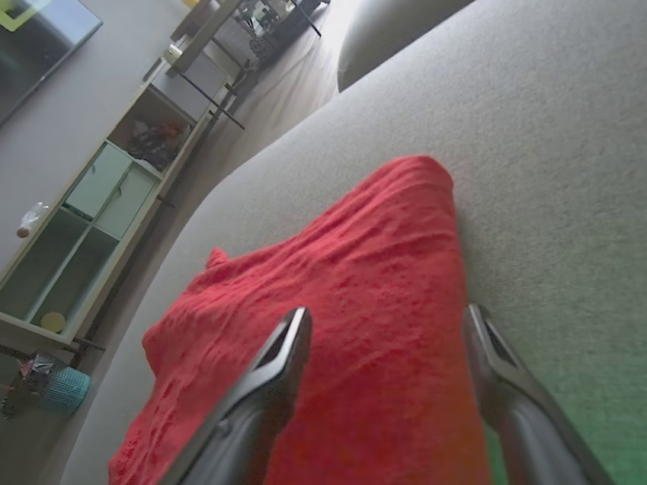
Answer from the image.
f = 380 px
Measured from the camera, point (244, 127) is 232.8 centimetres away.
The distance from the camera to point (612, 29) comes out to 15.2 centimetres.
Point (104, 440) sits 35.3 centimetres from the camera.
In this image, the depth of point (597, 30) is roughly 15.7 centimetres.
From the viewpoint of this photo, point (524, 442) is 6.2 centimetres away.
distance from point (244, 127) to point (524, 442) is roughly 242.4 centimetres
Going straight from point (104, 440) to point (597, 30) covers 46.1 centimetres.
